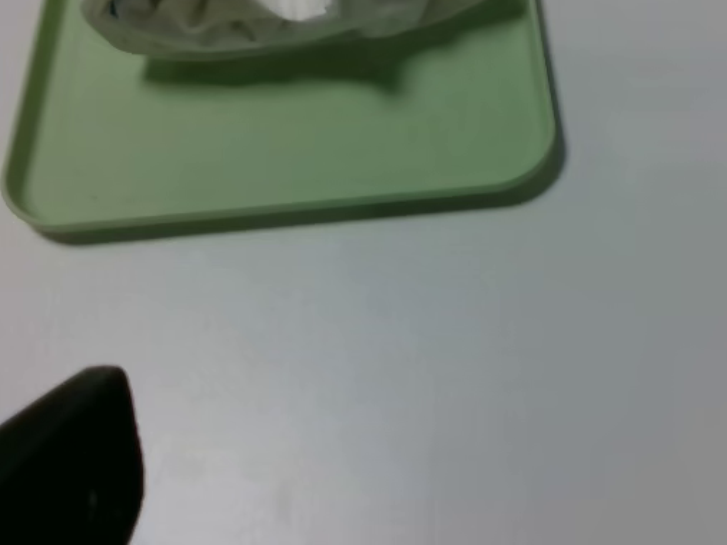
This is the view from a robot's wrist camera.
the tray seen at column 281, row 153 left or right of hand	left
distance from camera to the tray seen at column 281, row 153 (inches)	16.5
